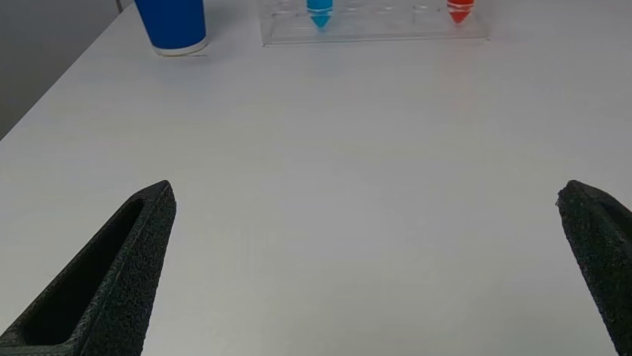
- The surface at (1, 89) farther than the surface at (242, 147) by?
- The surface at (1, 89) sits 44.8 cm further back.
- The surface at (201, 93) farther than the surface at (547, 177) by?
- The surface at (201, 93) sits 12.5 cm further back.
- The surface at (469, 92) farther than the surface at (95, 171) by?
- The surface at (469, 92) sits 6.7 cm further back.
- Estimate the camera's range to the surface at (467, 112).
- Roughly 41.1 cm.
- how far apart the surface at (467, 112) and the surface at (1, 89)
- About 78.4 cm, straight-line.
